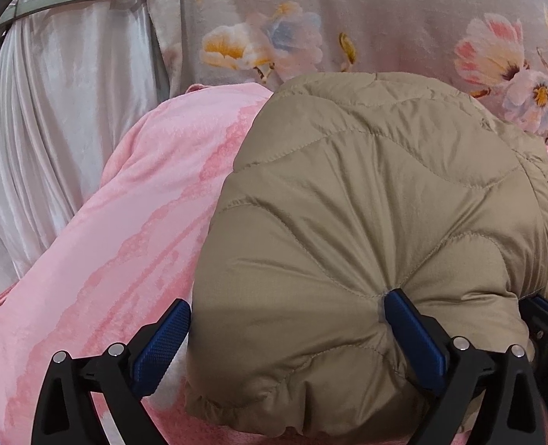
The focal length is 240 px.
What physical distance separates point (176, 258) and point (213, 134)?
9.11 inches

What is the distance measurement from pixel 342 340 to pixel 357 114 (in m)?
0.143

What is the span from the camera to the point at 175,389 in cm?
11.3

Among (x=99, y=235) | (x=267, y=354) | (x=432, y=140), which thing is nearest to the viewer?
(x=267, y=354)

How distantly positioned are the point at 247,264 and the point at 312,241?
33 mm

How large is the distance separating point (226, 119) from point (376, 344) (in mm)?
381

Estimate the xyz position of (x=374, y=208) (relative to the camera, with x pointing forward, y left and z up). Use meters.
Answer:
(0.116, -0.052, 0.008)

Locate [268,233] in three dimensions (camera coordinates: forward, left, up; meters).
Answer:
(0.116, 0.002, -0.006)

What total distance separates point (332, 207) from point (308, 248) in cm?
2.5

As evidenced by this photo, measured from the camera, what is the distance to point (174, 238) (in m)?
0.238

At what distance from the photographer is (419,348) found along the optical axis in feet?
0.225

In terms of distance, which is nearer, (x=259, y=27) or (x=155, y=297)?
(x=155, y=297)

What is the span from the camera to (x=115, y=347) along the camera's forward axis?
63mm

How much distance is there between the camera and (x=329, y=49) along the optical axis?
382 mm

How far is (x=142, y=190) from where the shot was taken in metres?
0.332

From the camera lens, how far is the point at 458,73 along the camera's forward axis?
28.5cm

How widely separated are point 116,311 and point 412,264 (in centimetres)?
22.6

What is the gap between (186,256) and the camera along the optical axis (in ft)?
0.693

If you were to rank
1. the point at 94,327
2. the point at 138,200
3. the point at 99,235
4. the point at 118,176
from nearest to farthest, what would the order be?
the point at 94,327
the point at 99,235
the point at 138,200
the point at 118,176

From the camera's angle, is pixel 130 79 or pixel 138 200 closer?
pixel 138 200

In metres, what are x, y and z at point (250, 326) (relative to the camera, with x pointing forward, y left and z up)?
(0.095, 0.010, -0.045)

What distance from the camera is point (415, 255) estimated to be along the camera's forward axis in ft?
0.338
